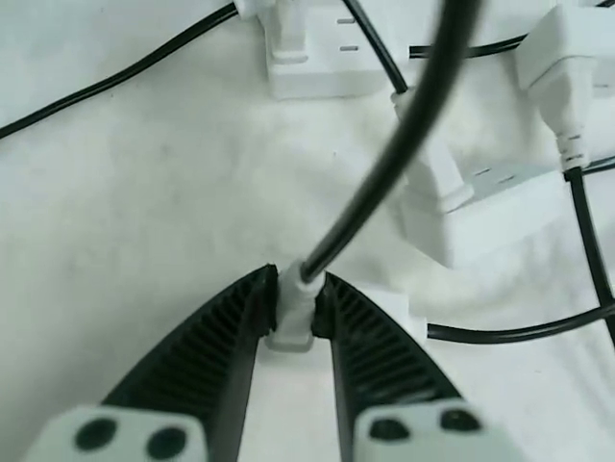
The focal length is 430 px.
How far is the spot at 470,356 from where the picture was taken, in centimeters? 15.2 centimeters
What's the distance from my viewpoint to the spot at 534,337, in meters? 0.150 meters
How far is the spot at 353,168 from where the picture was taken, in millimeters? 163 millimeters
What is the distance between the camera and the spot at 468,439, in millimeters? 74 millimeters
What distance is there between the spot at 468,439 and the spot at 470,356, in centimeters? 8.3 centimeters
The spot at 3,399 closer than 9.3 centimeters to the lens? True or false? false
